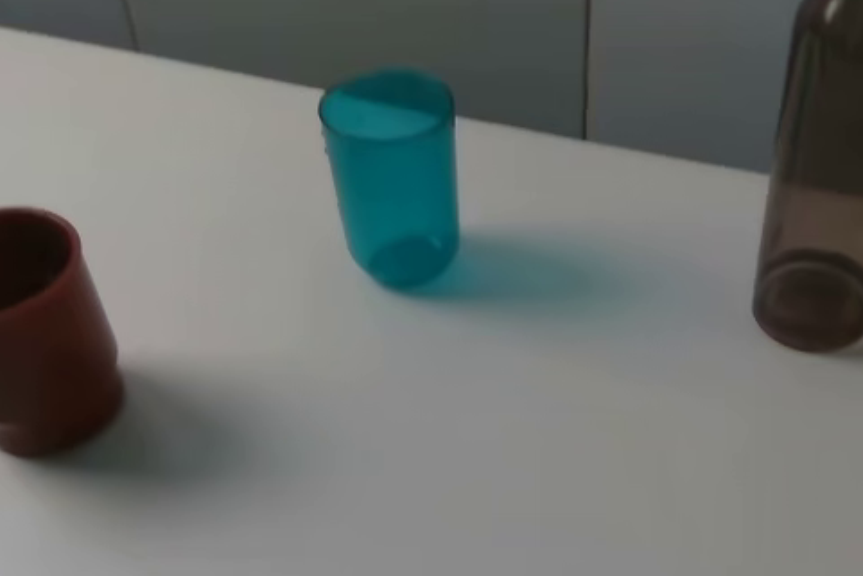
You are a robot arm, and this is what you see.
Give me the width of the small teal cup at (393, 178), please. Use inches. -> About 2.1 inches.
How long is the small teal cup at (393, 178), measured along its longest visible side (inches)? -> About 3.9 inches.
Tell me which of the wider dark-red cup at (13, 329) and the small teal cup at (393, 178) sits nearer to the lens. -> The wider dark-red cup.
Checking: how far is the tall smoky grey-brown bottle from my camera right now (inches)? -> About 16.6 inches.
